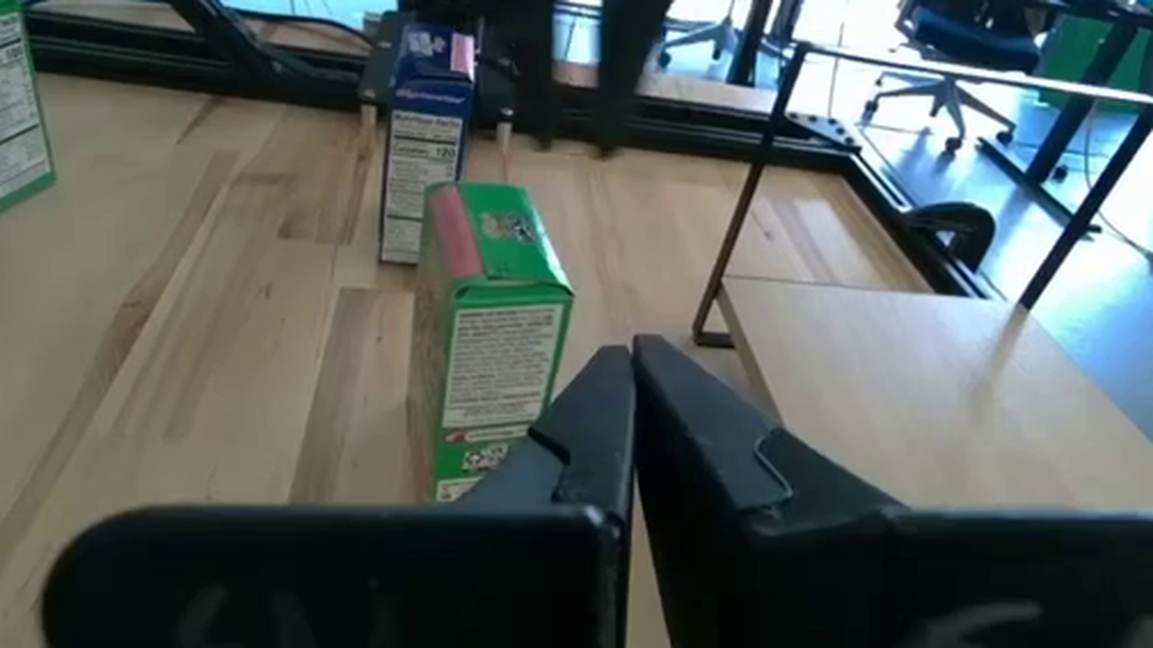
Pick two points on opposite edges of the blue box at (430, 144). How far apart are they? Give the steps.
Physical size ≈ 4.1 cm
Endpoints: (388, 141), (465, 147)
Apparent size = √((465 − 388)² + (147 − 141)²) = 77 px
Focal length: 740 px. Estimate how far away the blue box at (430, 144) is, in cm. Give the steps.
Depth = focal length × physical size / apparent size = 740 × 4.1 / 77 = 39.4 cm
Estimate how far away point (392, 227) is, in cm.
42.1
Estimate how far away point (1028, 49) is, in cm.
327.3
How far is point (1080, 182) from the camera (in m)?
3.220
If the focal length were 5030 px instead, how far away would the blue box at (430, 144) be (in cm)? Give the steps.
Depth = focal length × physical size / apparent size = 5030 × 4.1 / 77 = 267.8 cm
